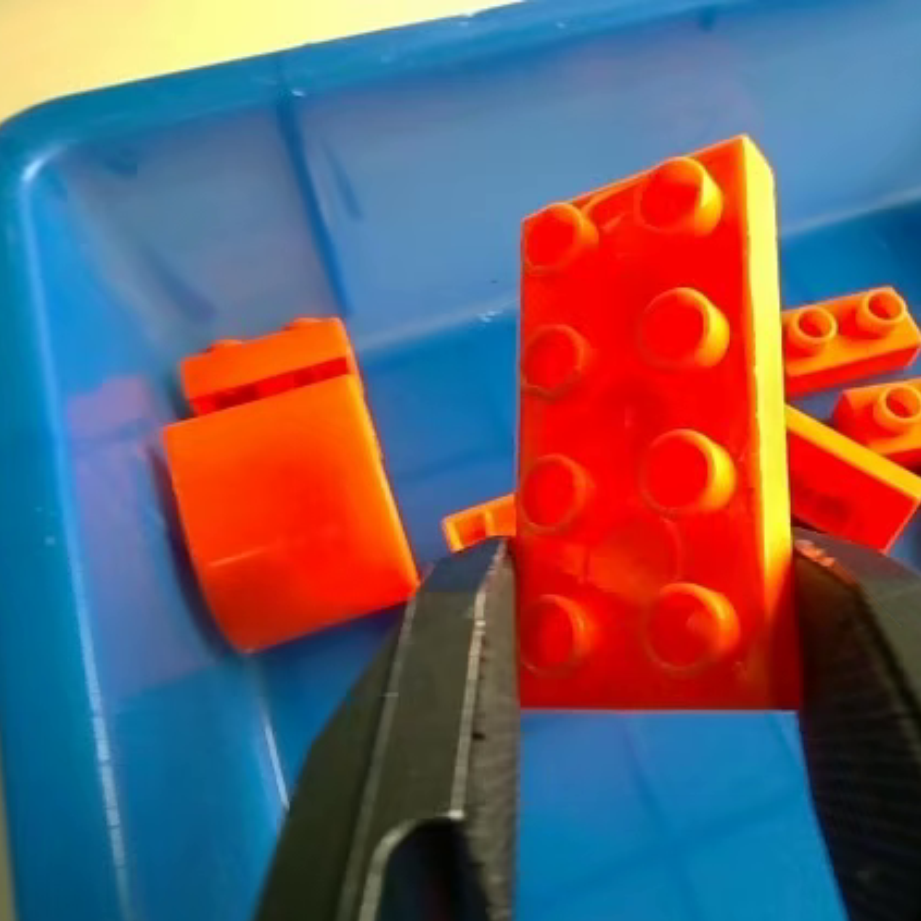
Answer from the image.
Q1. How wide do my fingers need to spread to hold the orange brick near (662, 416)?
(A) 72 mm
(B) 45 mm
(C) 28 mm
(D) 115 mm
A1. (C)

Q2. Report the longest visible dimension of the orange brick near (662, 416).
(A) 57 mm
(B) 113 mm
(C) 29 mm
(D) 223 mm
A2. (A)

